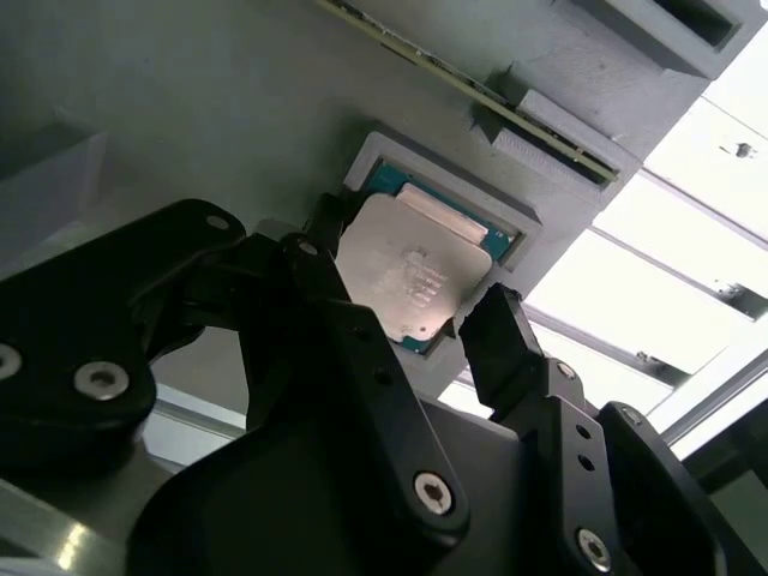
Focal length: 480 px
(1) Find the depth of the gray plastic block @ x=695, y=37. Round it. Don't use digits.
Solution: ten centimetres
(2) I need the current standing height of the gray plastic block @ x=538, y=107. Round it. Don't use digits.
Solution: three centimetres
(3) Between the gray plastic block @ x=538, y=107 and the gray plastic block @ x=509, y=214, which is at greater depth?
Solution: the gray plastic block @ x=509, y=214
